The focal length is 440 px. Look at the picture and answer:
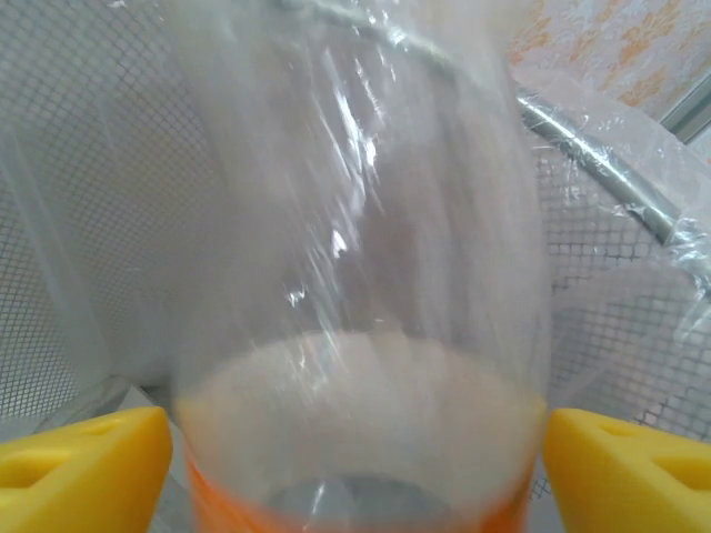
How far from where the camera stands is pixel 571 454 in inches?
3.29

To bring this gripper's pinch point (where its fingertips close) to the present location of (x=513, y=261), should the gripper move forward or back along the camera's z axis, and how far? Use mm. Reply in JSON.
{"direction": "forward", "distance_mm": 40}

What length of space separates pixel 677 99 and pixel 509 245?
18.16 inches

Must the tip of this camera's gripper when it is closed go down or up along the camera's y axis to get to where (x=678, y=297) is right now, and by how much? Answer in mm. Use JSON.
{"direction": "up", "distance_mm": 28}

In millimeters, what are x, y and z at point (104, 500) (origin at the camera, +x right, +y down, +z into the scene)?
(-40, 38, 71)

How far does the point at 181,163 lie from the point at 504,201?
0.366ft

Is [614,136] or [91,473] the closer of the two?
[91,473]

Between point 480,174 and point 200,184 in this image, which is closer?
point 480,174

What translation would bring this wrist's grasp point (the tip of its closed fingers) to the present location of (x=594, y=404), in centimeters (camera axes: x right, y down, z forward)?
(6.8, 0.4, 2.9)

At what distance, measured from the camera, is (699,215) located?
10.2 centimetres

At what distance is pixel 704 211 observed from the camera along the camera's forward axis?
0.336 feet

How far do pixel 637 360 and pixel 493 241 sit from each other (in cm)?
5.0

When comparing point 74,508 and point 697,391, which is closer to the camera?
point 74,508

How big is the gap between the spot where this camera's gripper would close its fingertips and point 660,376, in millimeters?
77

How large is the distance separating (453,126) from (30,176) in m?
0.133

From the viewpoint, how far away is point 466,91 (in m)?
0.119

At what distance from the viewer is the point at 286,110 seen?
0.134 m

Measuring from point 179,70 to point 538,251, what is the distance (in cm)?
12.0

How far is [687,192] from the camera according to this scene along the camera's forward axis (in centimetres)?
10.4

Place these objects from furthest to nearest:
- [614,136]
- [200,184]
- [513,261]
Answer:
[200,184] > [513,261] > [614,136]

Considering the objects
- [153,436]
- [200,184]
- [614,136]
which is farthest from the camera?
[200,184]

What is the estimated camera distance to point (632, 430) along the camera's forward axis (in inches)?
3.12

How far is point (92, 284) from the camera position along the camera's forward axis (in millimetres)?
189

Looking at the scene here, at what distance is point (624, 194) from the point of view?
108 mm

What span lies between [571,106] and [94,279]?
0.190m

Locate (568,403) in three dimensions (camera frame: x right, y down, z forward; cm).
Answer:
(6.5, 4.1, 13.0)

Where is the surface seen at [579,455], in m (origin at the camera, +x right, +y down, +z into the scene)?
(0.043, 0.035, 0.081)
